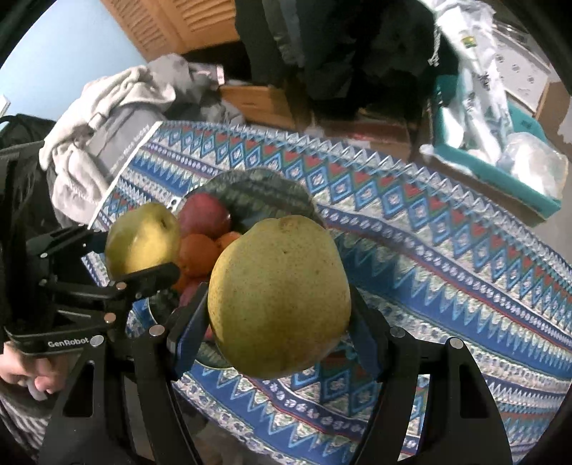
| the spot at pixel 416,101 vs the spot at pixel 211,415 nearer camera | The spot at pixel 211,415 |
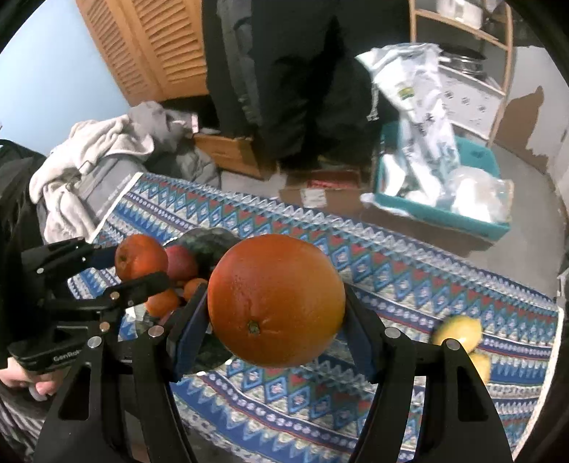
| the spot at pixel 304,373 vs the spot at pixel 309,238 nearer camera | The spot at pixel 304,373 |
